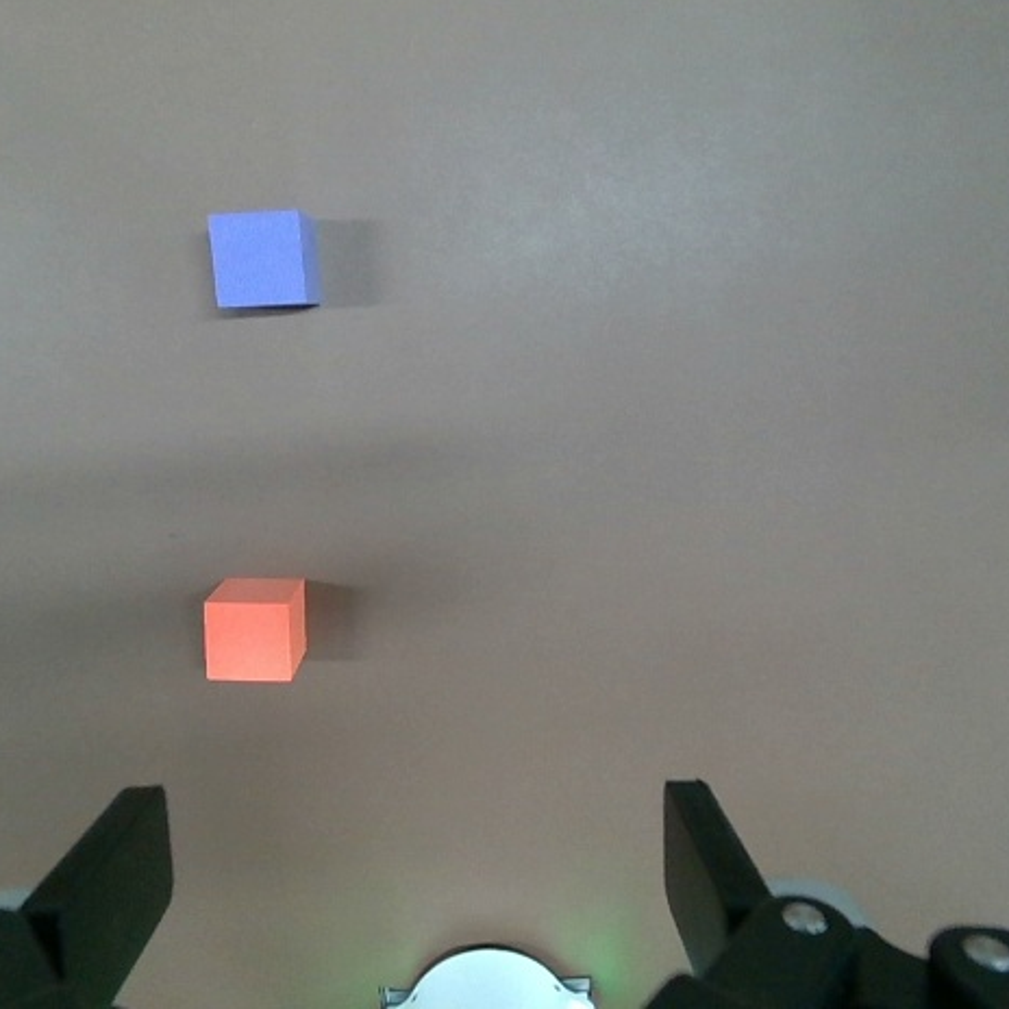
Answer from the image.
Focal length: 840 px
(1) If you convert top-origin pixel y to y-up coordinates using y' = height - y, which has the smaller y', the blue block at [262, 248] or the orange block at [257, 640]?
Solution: The orange block
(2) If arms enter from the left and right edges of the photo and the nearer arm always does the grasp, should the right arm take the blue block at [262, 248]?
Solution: No
